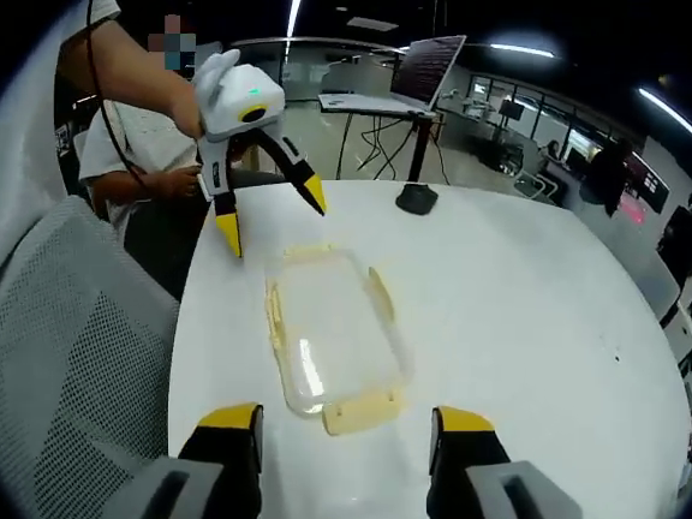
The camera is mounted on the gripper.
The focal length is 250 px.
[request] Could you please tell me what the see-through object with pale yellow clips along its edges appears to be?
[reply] It appears to be a clear plastic food container or its lid.
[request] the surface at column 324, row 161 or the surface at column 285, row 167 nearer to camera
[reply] The surface at column 285, row 167.
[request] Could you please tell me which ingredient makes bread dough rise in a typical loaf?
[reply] Yeast
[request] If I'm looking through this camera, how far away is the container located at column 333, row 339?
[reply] 0.22 m.
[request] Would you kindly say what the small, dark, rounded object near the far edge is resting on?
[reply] On the white table
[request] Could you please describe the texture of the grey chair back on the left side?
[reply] It has a mesh texture with many small holes.
